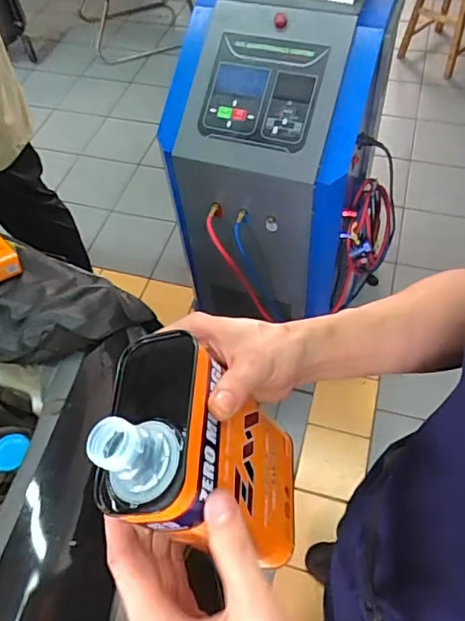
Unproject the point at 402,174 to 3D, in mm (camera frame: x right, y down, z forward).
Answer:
(749, -603, 2247)

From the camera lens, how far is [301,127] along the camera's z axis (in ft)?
3.617

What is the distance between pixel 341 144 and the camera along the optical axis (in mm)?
1172

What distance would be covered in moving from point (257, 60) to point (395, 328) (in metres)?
0.890

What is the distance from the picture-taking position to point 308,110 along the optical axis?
1.099 metres

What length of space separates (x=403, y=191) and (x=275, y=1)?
1249 millimetres

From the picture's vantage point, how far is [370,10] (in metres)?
1.110

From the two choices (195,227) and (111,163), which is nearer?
(195,227)

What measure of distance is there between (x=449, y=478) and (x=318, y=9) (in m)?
1.086

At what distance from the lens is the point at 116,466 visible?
0.968 feet

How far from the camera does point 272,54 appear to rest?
113.0 centimetres

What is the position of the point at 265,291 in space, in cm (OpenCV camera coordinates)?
(9.1, -5.3, 141.6)

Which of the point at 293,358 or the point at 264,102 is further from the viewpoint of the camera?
the point at 264,102

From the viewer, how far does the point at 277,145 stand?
1112mm

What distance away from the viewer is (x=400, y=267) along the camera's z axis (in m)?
2.001

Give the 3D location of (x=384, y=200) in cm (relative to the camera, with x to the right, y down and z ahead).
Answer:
(42.3, -30.9, 142.9)

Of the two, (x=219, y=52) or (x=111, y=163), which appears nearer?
(x=219, y=52)

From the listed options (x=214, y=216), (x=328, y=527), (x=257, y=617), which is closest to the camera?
(x=257, y=617)

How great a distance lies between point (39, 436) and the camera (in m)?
0.849

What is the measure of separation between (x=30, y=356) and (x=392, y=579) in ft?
2.431

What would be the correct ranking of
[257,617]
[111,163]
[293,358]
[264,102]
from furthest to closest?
[111,163] → [264,102] → [293,358] → [257,617]

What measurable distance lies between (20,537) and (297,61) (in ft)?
3.557

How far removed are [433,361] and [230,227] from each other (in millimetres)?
853
